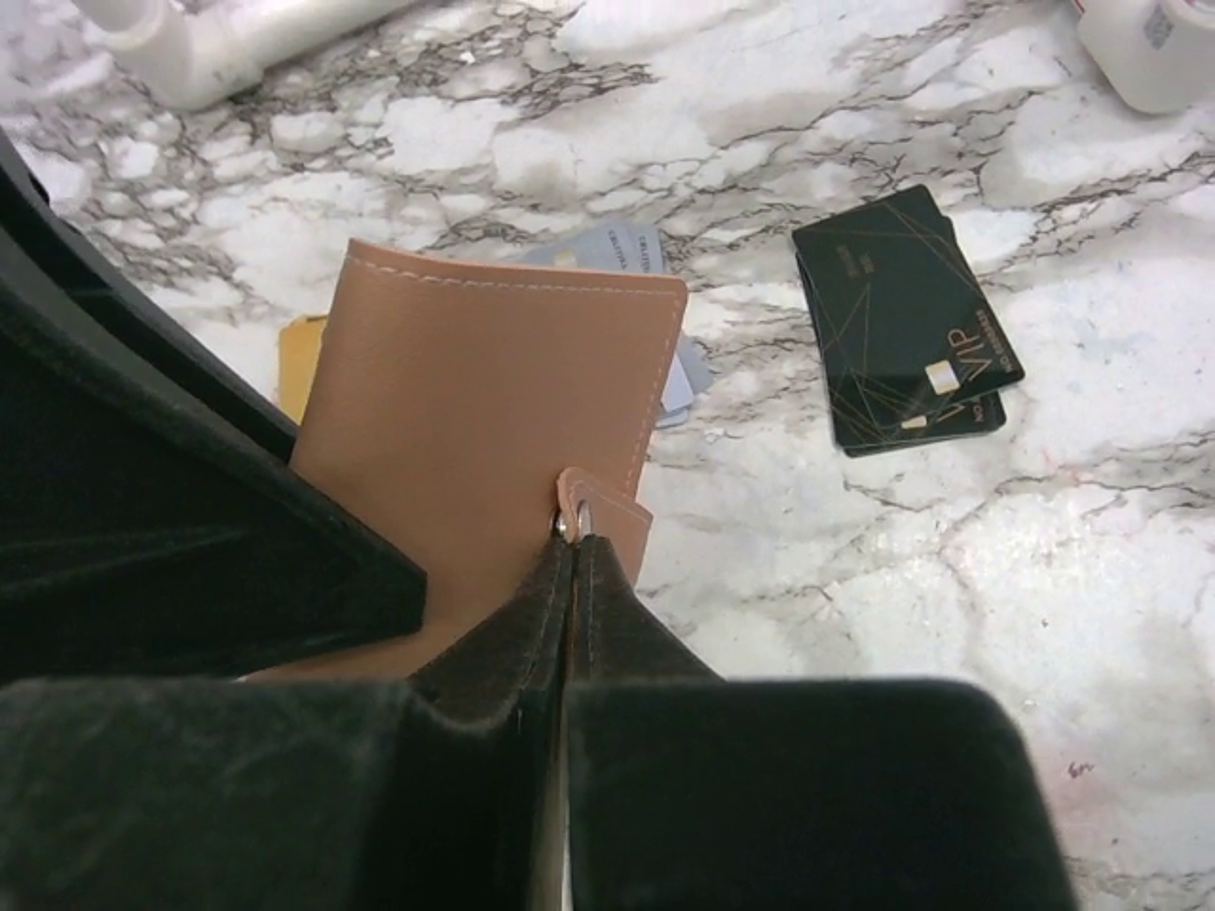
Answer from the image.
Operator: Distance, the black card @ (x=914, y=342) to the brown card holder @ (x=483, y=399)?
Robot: 19.4 cm
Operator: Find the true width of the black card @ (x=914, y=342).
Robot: 6.0 cm
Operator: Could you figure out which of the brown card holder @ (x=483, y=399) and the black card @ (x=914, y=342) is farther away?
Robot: the black card
